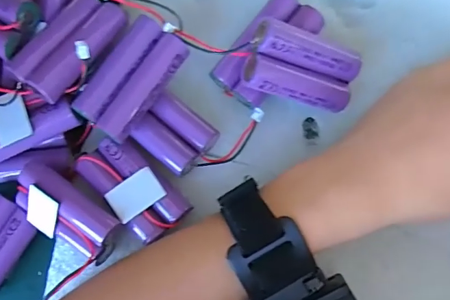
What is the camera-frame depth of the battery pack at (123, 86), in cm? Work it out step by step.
Edges: (172, 33), (97, 128)
Physical size across the line of sight ~ 6.9 cm
Size in the image = sqrt((172 - 97)**2 + (128 - 33)**2) = 121 px
Focal length ~ 420 px
Depth = focal length * physical size / size in the image = 420 * 6.9 / 121 = 24.0 cm
